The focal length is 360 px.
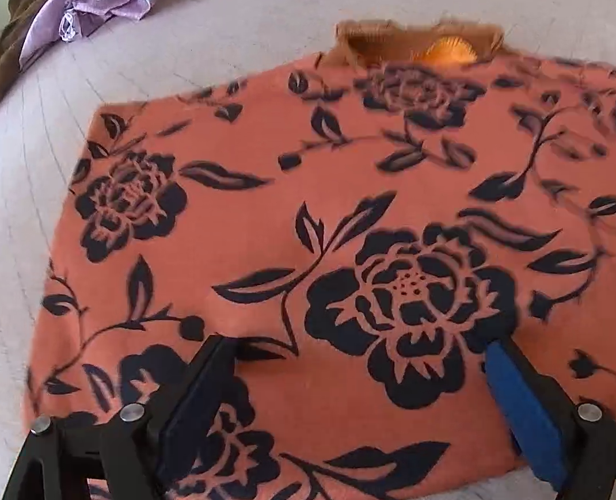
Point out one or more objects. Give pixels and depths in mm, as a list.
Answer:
- orange floral cloth (392,252): 138 mm
- bed (254,16): 358 mm

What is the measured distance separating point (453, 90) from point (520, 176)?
79 millimetres

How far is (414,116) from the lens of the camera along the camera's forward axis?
0.589 ft

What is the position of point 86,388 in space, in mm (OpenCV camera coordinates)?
(-99, 59, 124)

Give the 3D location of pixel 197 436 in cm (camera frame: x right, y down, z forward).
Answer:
(-3.1, 4.9, 8.2)

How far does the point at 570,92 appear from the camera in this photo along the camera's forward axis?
0.175m

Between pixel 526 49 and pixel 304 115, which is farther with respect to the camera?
pixel 526 49

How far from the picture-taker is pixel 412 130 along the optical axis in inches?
6.82

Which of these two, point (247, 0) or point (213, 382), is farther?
point (247, 0)

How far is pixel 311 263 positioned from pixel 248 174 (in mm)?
62

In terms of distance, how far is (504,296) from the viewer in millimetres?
120

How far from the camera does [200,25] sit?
378mm

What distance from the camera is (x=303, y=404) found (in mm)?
112

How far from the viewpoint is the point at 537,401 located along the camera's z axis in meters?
0.068

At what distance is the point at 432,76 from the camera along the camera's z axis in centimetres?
20.1

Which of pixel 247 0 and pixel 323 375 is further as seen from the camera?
pixel 247 0

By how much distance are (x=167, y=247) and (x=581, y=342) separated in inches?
7.17

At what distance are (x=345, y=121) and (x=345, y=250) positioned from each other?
82 mm
